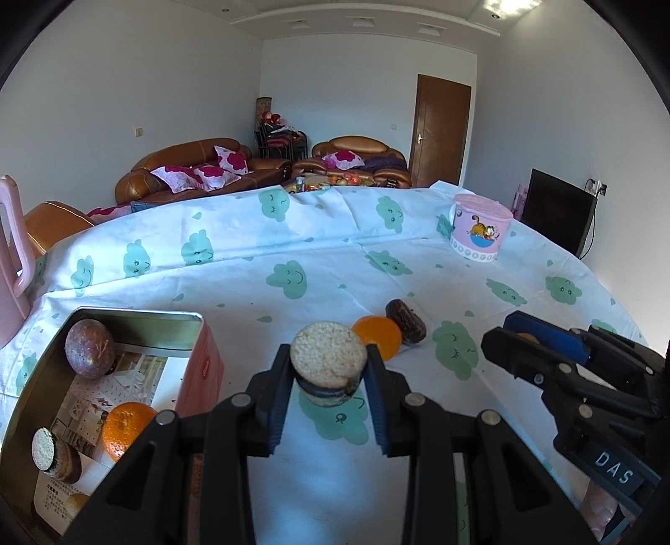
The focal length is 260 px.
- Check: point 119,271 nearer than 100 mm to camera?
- no
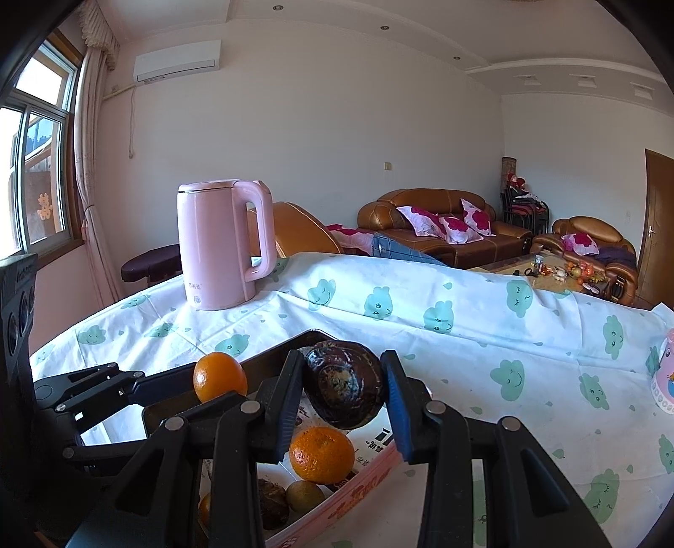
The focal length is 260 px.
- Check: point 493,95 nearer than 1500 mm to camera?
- no
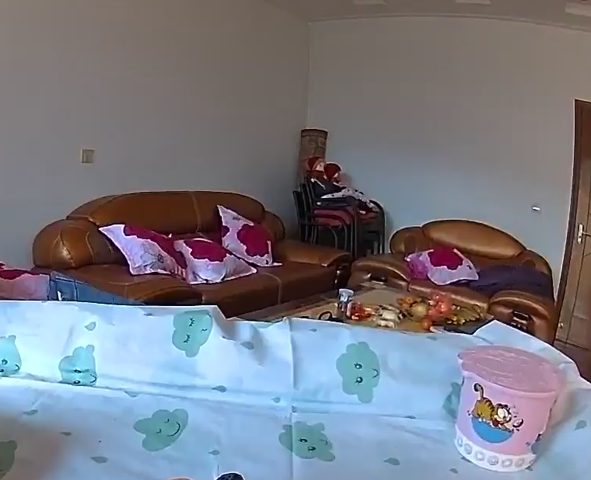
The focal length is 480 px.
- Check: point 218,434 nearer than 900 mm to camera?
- yes
